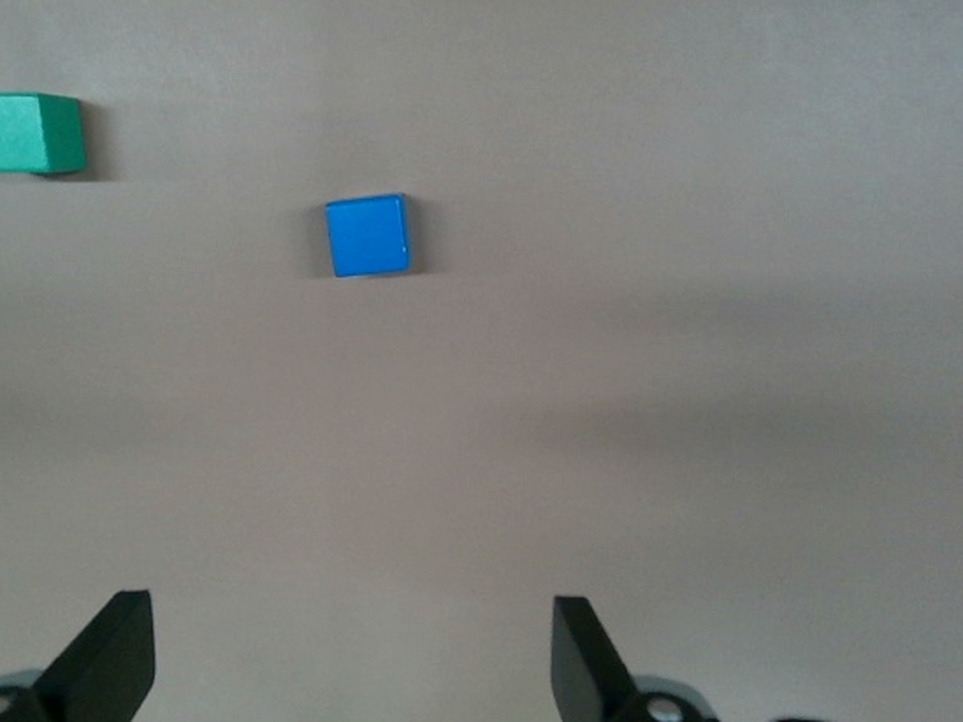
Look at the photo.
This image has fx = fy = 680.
To back the gripper away from the green cube at [27, 132] along the image's horizontal axis, should it move left or right?
Answer:
right
In the picture, would the green cube at [27, 132] be moved right or left to get to the blue block at [368, 229]?
Answer:
right
To widen the gap from the blue block at [368, 229], which vertical direction should the gripper move in the picture?
Answer:
down
